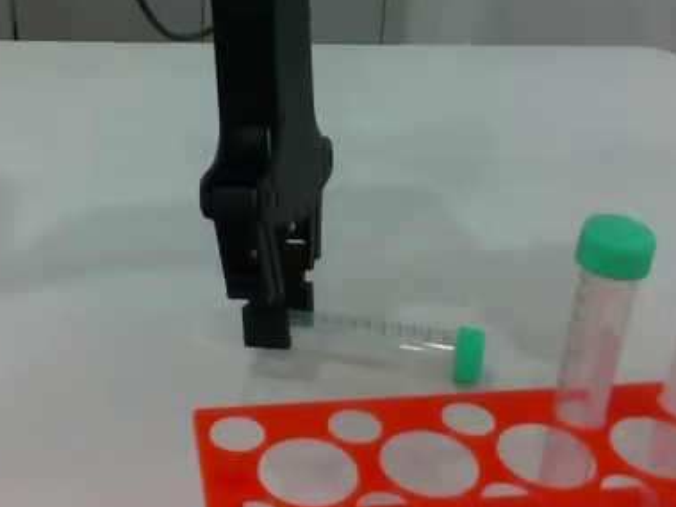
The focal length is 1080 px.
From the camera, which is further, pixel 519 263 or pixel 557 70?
pixel 557 70

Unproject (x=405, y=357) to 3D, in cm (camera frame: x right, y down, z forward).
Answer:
(2.9, 4.5, 46.7)

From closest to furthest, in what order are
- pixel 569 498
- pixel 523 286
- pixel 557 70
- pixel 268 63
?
pixel 569 498
pixel 268 63
pixel 523 286
pixel 557 70

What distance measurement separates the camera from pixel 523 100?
0.723 m

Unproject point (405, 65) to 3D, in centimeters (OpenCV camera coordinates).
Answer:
(4.8, -13.4, 76.2)

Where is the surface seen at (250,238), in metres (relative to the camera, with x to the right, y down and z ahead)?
(-0.033, -0.006, 0.403)

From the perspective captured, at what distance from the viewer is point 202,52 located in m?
0.747

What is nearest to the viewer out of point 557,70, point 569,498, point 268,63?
point 569,498

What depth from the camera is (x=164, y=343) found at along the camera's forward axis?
1.507ft

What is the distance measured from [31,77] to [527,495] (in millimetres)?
487

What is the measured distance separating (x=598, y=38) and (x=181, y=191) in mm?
530

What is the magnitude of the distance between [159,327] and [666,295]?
0.241 metres

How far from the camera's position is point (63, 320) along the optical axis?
18.33 inches

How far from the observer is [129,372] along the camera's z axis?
0.441m

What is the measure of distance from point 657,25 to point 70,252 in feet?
1.826

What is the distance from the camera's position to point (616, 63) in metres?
0.800

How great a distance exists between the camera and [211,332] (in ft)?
1.538

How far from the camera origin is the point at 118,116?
0.645m

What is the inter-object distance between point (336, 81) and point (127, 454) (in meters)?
0.383

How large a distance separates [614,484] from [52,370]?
0.756ft

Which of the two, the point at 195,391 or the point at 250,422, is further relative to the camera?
the point at 195,391

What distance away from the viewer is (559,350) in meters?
0.481

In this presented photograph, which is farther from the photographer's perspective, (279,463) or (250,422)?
(279,463)
